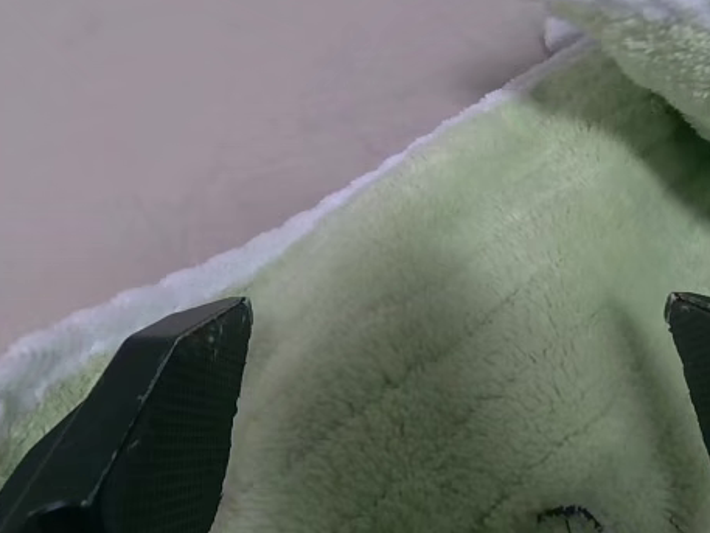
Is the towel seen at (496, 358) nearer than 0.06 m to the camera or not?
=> No.
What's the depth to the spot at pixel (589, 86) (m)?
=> The camera is 0.14 m from the spot at pixel (589, 86).
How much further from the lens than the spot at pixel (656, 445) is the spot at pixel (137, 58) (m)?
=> That's about 0.08 m.
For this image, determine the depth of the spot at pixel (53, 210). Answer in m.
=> About 0.15 m.
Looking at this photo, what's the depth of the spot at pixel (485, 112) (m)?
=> I'd say 0.15 m.
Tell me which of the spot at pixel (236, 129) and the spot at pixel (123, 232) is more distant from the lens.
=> The spot at pixel (236, 129) is more distant.
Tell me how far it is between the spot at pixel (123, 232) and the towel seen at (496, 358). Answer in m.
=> About 0.09 m apart.
